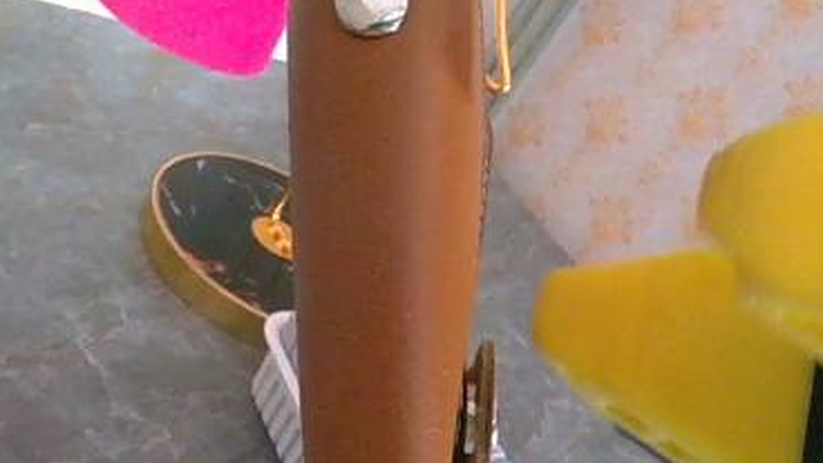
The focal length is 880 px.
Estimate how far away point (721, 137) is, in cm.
75.2
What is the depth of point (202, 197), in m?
0.506
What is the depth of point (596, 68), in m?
0.838
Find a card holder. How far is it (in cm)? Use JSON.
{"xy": [390, 242], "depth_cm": 7.6}
